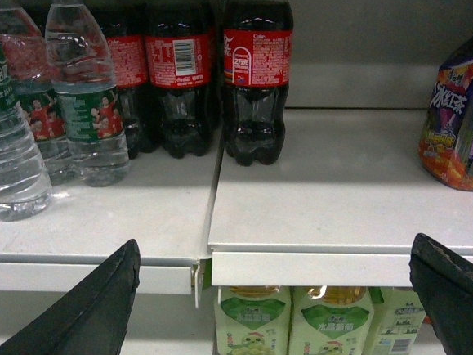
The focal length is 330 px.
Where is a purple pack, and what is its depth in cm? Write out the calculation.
Pixel: (466, 118)
Edges: (458, 48), (458, 189)
Size in the image = 189 − 48 = 141 px
Physical size ≈ 15.2 cm
Depth = focal length × physical size / size in the image = 330 × 15.2 / 141 = 35.6 cm
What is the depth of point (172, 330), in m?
0.502
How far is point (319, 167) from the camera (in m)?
0.418
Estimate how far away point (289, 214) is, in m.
0.329
